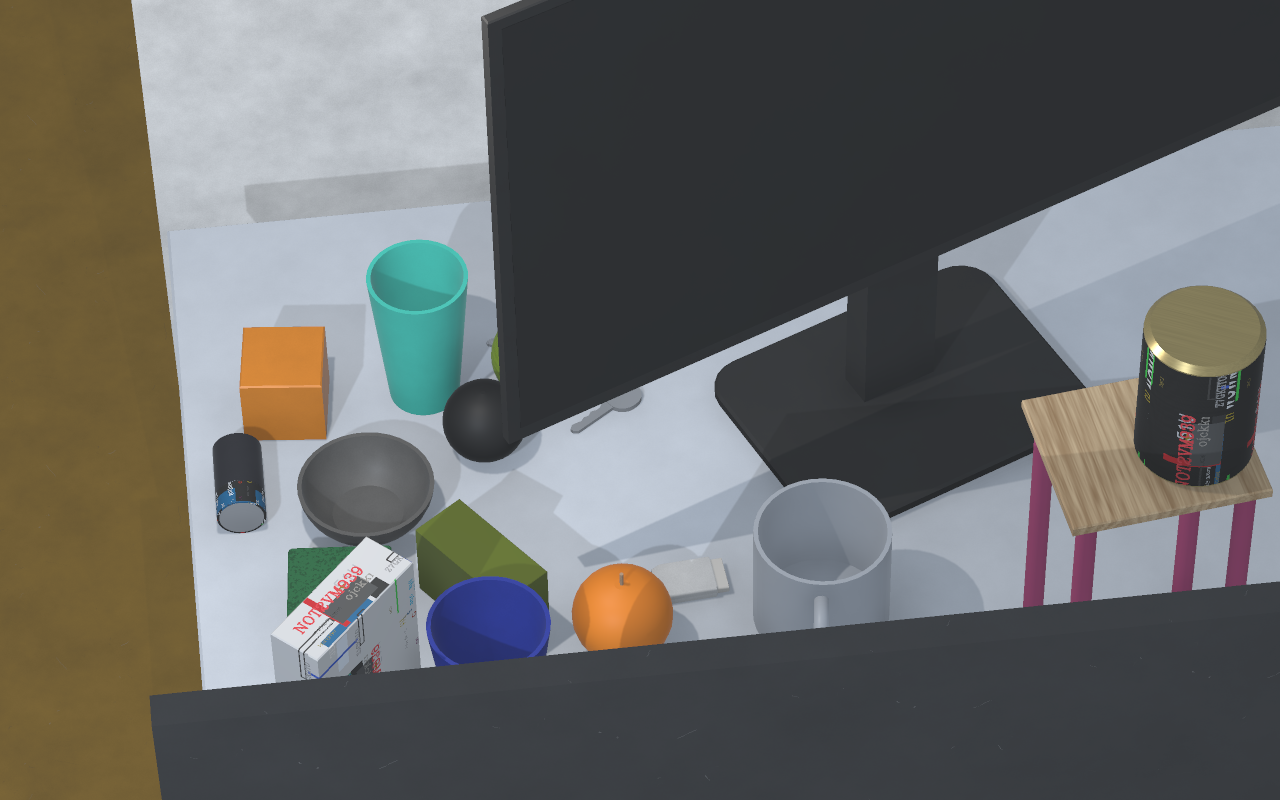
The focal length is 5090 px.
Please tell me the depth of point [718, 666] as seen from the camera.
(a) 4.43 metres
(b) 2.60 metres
(b) 2.60 metres
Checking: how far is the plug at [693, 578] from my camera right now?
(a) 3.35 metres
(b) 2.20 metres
(a) 3.35 metres
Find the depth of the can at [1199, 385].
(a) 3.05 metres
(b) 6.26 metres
(a) 3.05 metres
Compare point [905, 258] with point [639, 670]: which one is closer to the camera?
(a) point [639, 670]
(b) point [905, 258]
(a) point [639, 670]
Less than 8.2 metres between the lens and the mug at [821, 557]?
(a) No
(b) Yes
(b) Yes
